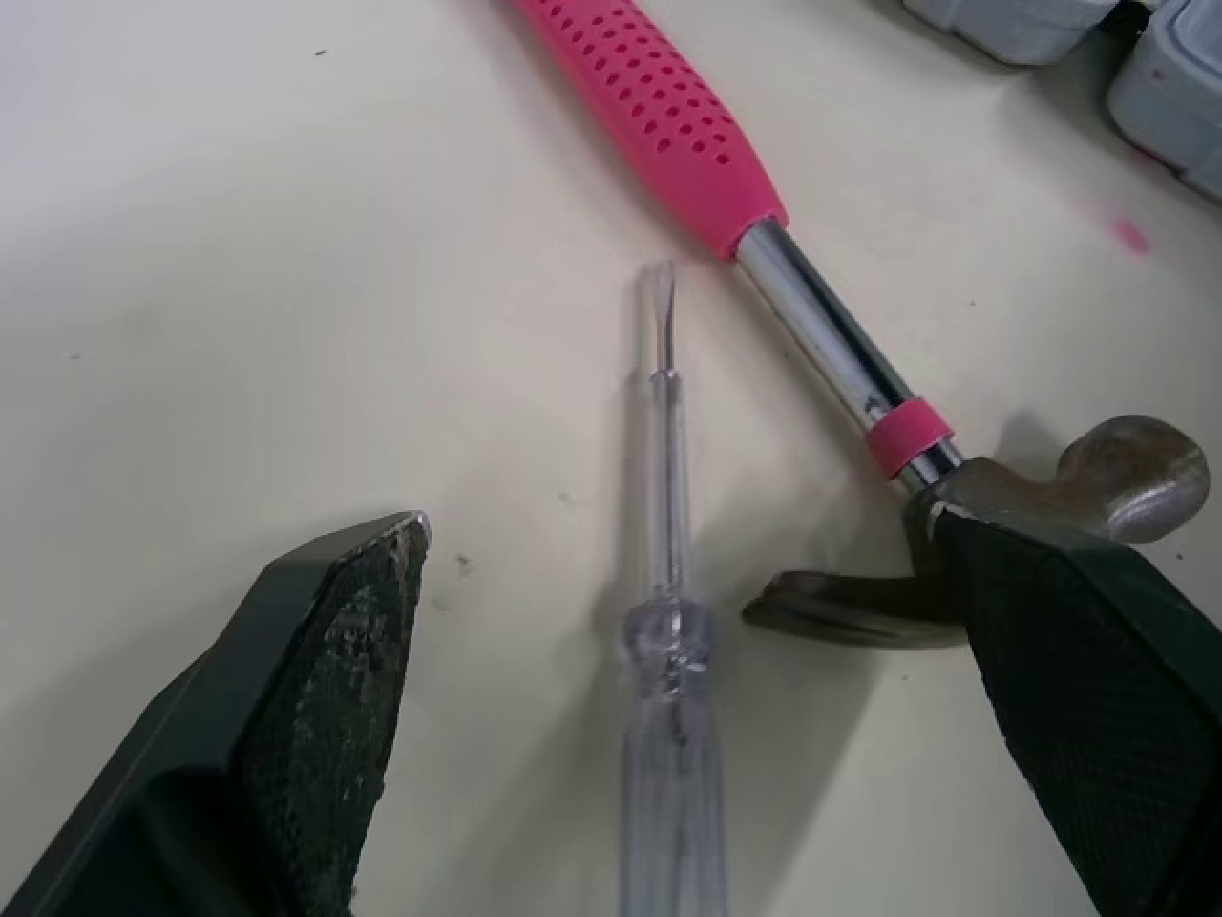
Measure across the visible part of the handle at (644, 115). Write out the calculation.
True span ≈ 1.9 cm
Edge pixels: (615, 138), (698, 76)
Span in pixels = √((698 - 615)² + (138 - 76)²) = 104 px
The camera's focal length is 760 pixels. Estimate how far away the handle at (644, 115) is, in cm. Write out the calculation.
Distance from the camera = focal length × true span / span in pixels = 760 × 1.9 / 104 = 13.9 cm
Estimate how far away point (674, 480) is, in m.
0.115
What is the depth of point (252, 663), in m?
0.062
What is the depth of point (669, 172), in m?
0.132
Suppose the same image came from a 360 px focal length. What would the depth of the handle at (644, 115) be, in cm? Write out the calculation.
Distance from the camera = focal length × true span / span in pixels = 360 × 1.9 / 104 = 6.6 cm
